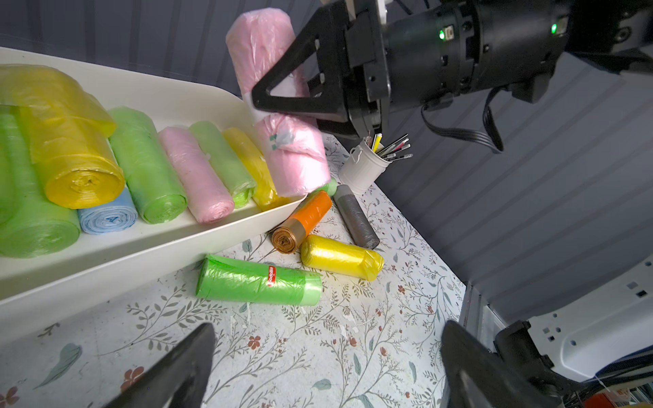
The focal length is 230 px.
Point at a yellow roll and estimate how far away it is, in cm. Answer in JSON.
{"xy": [330, 255], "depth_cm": 35.6}
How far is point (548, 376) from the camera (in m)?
0.29
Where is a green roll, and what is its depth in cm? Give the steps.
Position in the image: (157, 191)
Endpoints: (118, 107), (170, 220)
Apparent size = sqrt((170 - 118)^2 + (220 - 107)^2) = 124 px
Physical size: about 14.8 cm
Depth = focal length * physical size / apparent size = 230 * 14.8 / 124 = 27.5 cm
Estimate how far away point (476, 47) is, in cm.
13.6
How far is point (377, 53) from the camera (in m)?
0.13
